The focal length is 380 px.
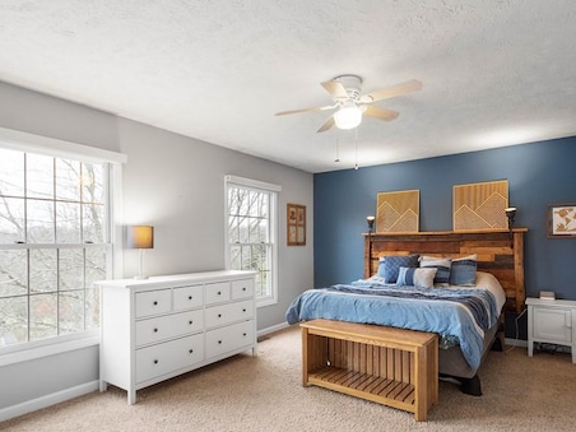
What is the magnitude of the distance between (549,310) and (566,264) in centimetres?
69

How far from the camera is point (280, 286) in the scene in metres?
5.63

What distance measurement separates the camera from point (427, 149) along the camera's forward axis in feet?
16.5

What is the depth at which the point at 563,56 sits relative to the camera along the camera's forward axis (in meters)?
2.58

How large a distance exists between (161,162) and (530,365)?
4406 mm

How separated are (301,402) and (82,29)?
117 inches

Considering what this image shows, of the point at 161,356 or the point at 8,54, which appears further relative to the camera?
the point at 161,356

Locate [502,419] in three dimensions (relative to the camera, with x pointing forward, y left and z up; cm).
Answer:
(268, -155, -148)

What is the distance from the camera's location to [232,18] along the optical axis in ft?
6.85

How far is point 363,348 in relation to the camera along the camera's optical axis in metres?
3.47

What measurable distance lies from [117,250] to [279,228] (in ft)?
8.58

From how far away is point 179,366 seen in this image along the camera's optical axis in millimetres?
3395

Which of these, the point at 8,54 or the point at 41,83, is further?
the point at 41,83

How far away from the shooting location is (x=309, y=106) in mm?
3414

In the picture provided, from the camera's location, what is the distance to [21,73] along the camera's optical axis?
271 centimetres

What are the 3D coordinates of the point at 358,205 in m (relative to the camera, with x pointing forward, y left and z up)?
(6.04, -1.12, 0.15)

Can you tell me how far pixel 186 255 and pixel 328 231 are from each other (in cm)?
280

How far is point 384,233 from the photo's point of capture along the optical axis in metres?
5.68

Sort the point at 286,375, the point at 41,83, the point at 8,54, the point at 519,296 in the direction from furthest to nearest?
1. the point at 519,296
2. the point at 286,375
3. the point at 41,83
4. the point at 8,54

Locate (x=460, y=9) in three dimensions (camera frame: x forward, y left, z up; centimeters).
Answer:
(204, -89, 106)

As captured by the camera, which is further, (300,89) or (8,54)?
(300,89)

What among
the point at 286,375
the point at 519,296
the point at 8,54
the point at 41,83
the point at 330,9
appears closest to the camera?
the point at 330,9

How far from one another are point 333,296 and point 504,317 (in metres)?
2.55
